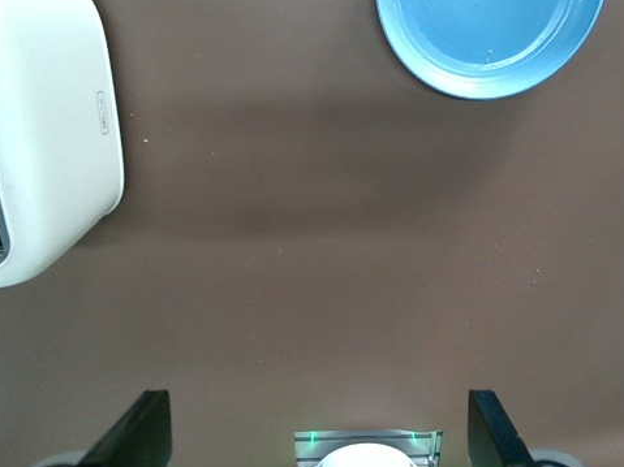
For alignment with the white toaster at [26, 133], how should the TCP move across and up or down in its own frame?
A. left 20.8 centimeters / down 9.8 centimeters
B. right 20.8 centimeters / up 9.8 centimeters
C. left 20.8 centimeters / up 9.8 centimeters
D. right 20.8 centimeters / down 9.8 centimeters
C
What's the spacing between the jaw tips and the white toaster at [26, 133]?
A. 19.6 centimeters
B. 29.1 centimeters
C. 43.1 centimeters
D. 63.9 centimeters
B
